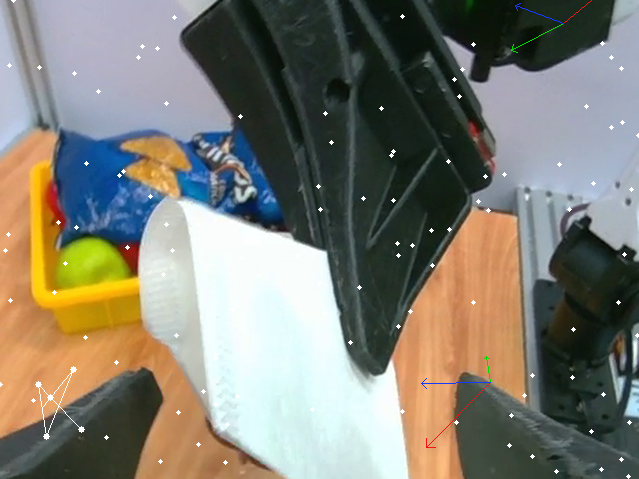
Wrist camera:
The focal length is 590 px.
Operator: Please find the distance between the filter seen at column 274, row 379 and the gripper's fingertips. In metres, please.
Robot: 0.014 m
